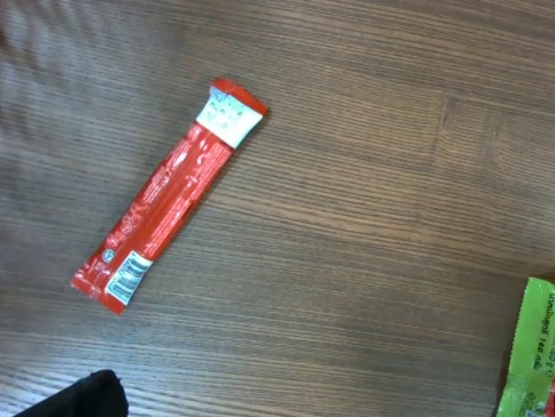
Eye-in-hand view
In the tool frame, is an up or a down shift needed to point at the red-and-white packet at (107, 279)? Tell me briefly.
It's down in the gripper's frame.
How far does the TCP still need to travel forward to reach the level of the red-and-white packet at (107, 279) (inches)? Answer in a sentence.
The axial distance from the jaws to the red-and-white packet at (107, 279) is 5.8 in.
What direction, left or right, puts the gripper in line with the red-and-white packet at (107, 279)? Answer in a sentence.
From the hand's current position, the red-and-white packet at (107, 279) is to the left.
